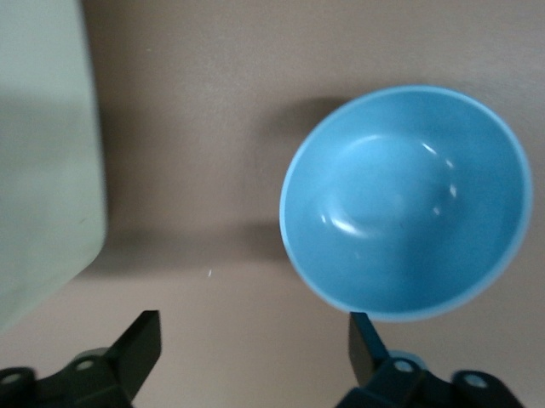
Query: how far away is point column 15, row 202 from the camera in this shot
A: 7.7 cm
B: 14.4 cm
Result: B
Query: Estimate the distance between the camera and point column 474, row 365.
A: 27.0 cm
B: 43.3 cm
C: 16.8 cm
Result: A
Query: Distance from point column 176, row 263 to point column 509, row 239?
A: 40.8 cm
B: 22.6 cm
Result: B
Query: From point column 142, row 98, how far is point column 15, row 202?
A: 6.1 cm
B: 3.4 cm
C: 10.8 cm
D: 19.2 cm
Result: C
Query: How far does point column 176, row 263 lie from the point of view of this shot?
A: 17.1 cm
B: 25.6 cm
Result: B
Query: Does point column 52, row 127 lie farther from the camera than point column 509, row 239?
A: Yes
B: No
Result: B
